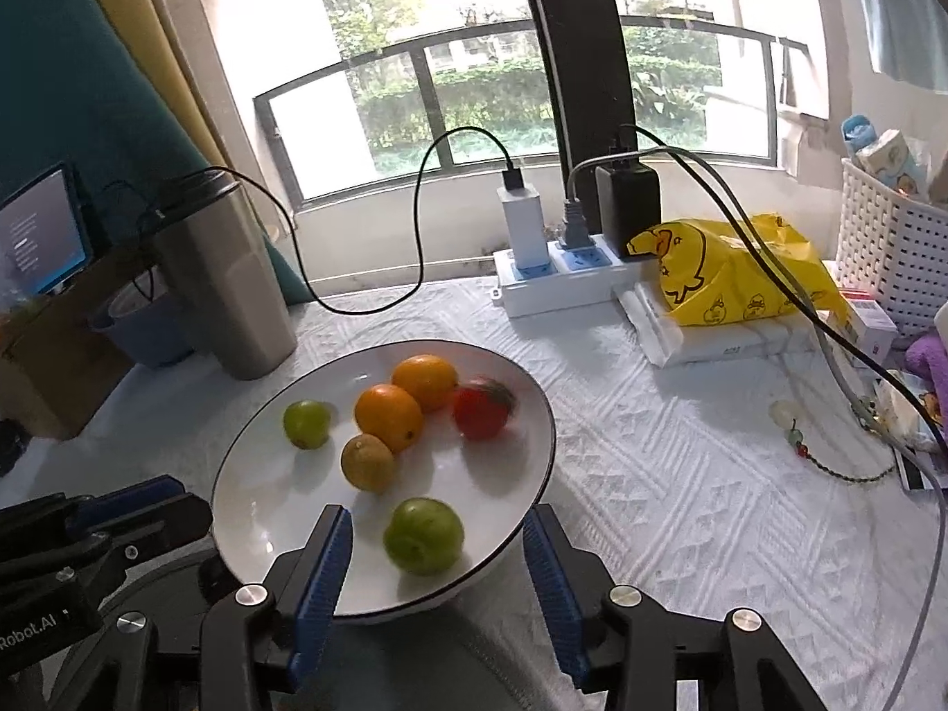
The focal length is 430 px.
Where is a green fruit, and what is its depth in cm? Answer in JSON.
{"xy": [425, 535], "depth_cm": 15.5}
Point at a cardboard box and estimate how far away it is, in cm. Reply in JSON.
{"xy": [71, 357], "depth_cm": 33.7}
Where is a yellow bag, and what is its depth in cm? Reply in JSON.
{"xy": [710, 278], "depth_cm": 19.9}
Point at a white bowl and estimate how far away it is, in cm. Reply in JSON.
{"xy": [271, 491], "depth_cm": 22.3}
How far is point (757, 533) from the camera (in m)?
0.142
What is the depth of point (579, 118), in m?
0.297
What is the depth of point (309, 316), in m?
0.396
